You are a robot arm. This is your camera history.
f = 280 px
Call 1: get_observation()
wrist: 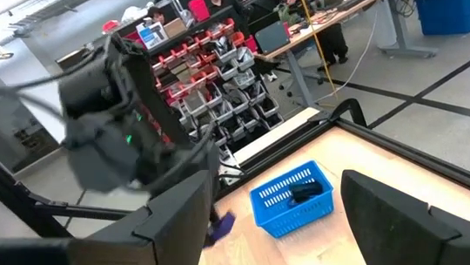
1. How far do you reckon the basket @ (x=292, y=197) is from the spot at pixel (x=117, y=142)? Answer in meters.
0.4 m
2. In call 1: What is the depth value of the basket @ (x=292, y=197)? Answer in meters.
0.6 m
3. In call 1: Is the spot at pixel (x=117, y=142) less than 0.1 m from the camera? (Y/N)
N
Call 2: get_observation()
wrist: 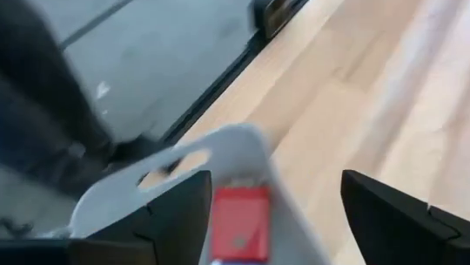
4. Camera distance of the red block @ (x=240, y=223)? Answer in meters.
0.2 m
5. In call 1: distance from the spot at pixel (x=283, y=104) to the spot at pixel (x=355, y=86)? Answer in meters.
0.8 m
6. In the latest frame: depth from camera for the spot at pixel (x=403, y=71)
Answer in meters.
0.3 m
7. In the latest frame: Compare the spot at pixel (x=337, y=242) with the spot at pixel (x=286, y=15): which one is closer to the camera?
the spot at pixel (x=337, y=242)
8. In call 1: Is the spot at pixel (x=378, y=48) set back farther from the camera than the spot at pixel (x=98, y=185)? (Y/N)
Y
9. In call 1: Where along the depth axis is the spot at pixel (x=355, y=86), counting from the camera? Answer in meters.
2.8 m
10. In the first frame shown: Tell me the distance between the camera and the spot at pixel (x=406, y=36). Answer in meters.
2.8 m
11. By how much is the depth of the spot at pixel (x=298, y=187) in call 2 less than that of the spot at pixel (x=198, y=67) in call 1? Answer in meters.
2.0 m
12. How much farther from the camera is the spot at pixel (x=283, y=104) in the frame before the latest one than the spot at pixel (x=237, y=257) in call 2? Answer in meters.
3.0 m
